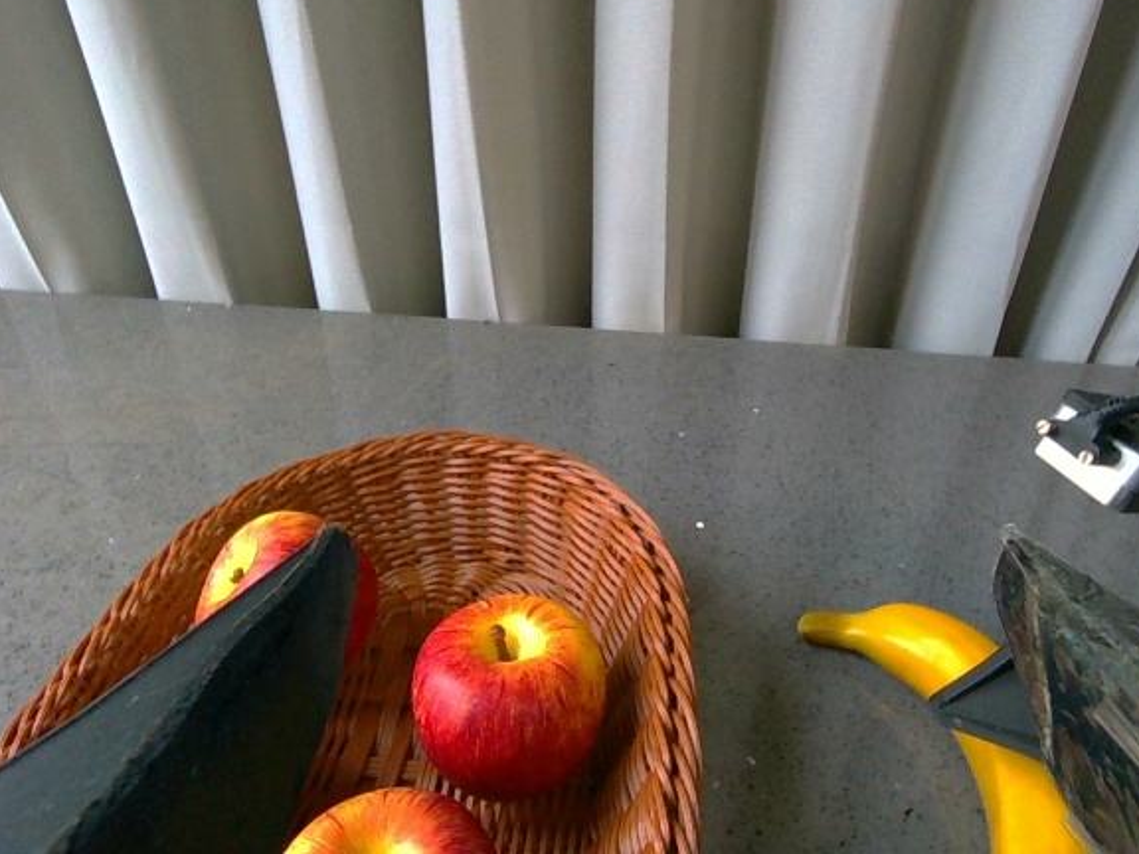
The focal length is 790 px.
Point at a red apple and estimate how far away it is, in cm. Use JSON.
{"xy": [511, 671], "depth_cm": 28.0}
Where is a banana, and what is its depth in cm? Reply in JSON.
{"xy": [920, 645], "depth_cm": 36.6}
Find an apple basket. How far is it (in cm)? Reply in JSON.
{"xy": [463, 516], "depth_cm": 43.0}
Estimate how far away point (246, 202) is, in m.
0.701
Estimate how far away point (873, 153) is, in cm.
59.4
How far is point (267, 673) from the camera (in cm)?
7.8
